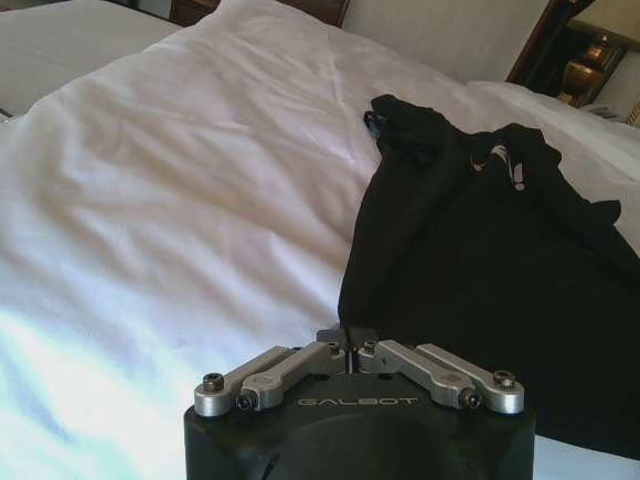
1. Find the depth of the T-shirt seen at column 484, row 265. Give it in m.
It's about 0.386 m away.
2. Where along the depth axis is point column 164, row 148, counting from the camera, in m?
Depth: 0.364 m.
3. Verify: point column 36, row 465 has smaller depth from the camera than point column 616, row 124. Write 1 for yes and 0 for no.
1
4. Okay, how far behind point column 64, row 455 does point column 347, row 23 sit, in m?
Something like 3.259 m.
5. How far away does point column 241, row 53 sit from the point where this was shot, in m?
Its depth is about 0.721 m.
6. how far away is point column 118, row 66 from the camera in this shot
Give it in m.
Roughly 0.497 m from the viewpoint.
7. Estimate the distance that separates point column 164, row 148 and point column 64, row 455. Give it in m.
0.240 m
8. Between point column 347, row 23 and the T-shirt seen at column 484, row 265, how far is it, in m?
Just about 3.546 m.
